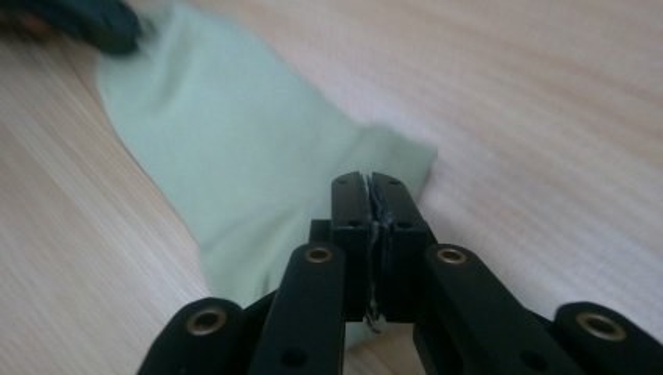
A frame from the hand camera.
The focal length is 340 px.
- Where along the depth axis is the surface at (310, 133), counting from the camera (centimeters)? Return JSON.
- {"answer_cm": 14.0}
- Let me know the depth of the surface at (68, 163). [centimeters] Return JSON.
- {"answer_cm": 15.0}
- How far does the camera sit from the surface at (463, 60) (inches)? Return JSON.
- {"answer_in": 5.8}
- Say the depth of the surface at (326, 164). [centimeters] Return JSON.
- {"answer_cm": 12.0}
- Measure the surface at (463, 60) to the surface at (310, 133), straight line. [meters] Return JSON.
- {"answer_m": 0.074}
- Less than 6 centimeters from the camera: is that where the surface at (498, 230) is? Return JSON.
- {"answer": false}
